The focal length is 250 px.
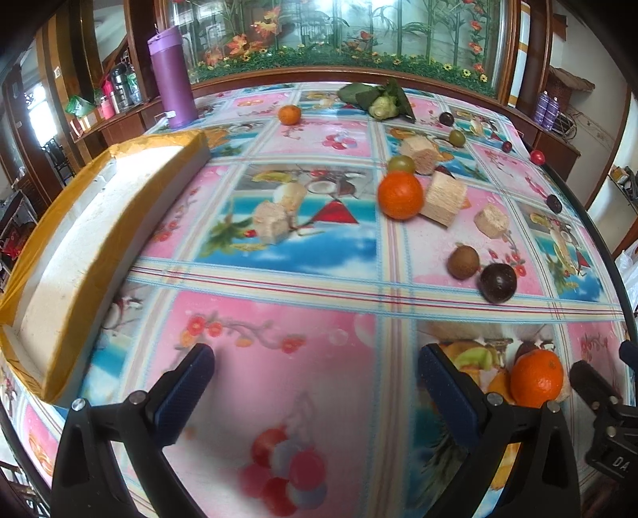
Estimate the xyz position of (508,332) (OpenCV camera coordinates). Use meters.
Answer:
(0.121, 0.036, 0.115)

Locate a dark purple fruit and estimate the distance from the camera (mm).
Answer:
(498, 282), 117 mm

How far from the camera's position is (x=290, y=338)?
122 mm

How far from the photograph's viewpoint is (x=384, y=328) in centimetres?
12.3

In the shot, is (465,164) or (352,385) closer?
(352,385)

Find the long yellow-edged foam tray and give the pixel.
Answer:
[80,255]

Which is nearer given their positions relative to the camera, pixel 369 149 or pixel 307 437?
pixel 307 437

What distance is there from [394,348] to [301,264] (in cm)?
7.3

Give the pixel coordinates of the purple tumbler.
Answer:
(172,78)

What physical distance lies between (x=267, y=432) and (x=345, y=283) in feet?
0.296

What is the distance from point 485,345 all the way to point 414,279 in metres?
0.061

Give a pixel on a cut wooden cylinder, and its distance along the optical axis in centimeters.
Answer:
(443,197), 14.6 centimeters

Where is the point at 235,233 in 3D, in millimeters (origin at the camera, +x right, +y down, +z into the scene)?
(-57, -30, 168)

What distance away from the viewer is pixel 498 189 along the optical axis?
0.203 m

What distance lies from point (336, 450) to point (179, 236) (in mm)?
178

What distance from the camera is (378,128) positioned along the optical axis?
28.3 centimetres

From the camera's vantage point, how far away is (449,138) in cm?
26.1

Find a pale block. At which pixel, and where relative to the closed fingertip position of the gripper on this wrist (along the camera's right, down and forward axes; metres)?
(271, 221), offset (-0.027, -0.068, 0.018)

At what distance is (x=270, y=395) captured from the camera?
0.104 meters

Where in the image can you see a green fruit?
(402, 163)

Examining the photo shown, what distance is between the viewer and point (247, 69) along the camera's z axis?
0.876 meters

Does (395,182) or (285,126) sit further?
(285,126)

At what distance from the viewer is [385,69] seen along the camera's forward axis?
82.1 centimetres
